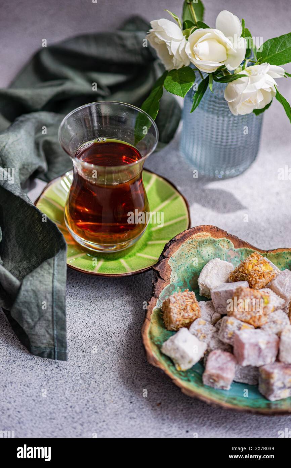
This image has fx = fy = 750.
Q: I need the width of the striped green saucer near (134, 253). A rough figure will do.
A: 11 centimeters
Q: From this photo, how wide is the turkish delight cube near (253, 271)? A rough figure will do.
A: 2 centimeters
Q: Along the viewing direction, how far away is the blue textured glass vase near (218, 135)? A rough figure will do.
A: 60 centimeters
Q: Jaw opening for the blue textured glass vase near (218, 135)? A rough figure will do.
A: 7 centimeters
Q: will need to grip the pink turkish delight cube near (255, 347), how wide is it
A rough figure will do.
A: 3 centimeters
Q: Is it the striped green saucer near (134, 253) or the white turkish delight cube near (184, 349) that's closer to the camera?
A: The white turkish delight cube
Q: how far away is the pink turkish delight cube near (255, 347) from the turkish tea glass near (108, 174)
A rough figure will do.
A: 15 centimeters
